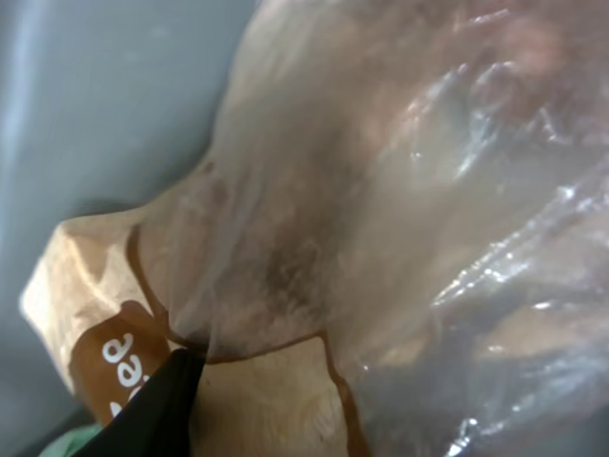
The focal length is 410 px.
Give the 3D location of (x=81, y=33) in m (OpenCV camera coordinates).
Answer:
(-0.078, -0.068, 0.137)

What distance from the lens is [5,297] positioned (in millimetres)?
147

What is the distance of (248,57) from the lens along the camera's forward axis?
0.13 m

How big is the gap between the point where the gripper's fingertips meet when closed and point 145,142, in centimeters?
8.8

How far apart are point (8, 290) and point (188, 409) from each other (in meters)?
0.11

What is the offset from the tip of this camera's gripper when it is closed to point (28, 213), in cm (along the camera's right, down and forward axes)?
(-9.2, -3.9, 4.8)

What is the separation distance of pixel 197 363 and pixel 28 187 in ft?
0.34

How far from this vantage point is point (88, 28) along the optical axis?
0.14m

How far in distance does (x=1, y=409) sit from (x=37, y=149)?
10.3 centimetres

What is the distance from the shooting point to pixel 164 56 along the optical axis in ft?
0.44

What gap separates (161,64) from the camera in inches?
5.28

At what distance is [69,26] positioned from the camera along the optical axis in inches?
5.40

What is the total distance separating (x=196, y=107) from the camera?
134 mm

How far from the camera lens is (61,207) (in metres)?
0.14

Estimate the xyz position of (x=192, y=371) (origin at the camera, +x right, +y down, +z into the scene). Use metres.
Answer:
(-0.024, 0.030, 0.084)

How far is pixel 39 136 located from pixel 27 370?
0.291 feet

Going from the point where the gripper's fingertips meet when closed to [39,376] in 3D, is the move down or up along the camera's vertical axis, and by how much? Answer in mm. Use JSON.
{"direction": "down", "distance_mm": 22}

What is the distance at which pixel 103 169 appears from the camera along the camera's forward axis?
13.9cm

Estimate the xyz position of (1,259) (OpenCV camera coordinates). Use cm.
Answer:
(-11.4, 1.2, 14.5)

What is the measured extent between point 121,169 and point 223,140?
0.127ft
